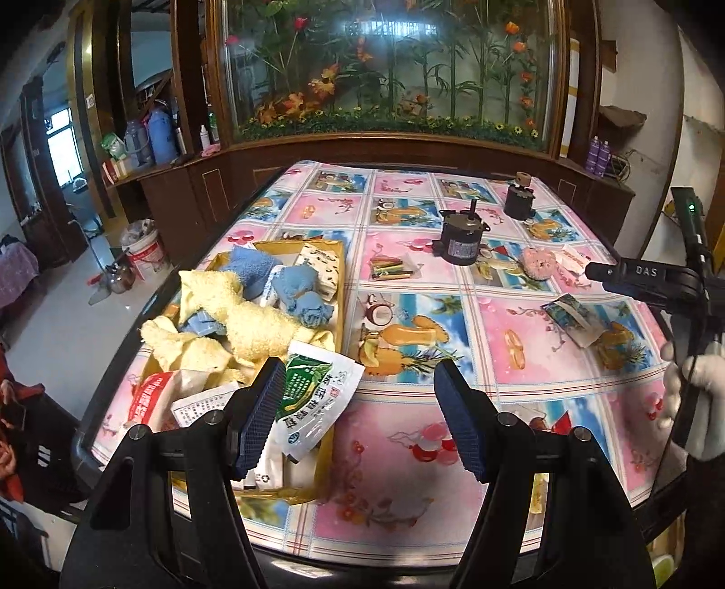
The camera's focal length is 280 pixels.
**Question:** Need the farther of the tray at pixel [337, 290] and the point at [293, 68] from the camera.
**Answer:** The point at [293, 68].

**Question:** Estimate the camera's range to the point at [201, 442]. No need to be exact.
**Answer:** 62 mm.

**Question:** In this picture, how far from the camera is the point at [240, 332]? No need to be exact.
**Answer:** 230 mm.

